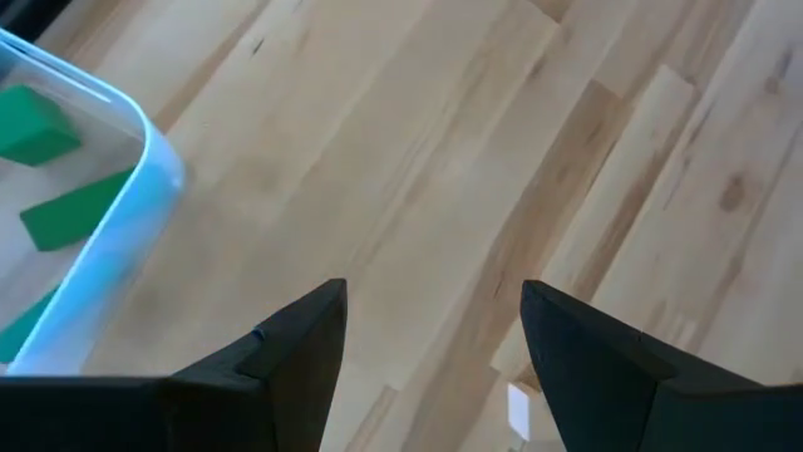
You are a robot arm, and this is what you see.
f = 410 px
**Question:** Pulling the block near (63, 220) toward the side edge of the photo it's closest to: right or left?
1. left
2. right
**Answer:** 1

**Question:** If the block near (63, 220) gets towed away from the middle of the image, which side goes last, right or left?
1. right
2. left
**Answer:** 1

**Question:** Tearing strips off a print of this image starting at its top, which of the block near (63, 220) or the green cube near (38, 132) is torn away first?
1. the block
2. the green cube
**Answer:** 2

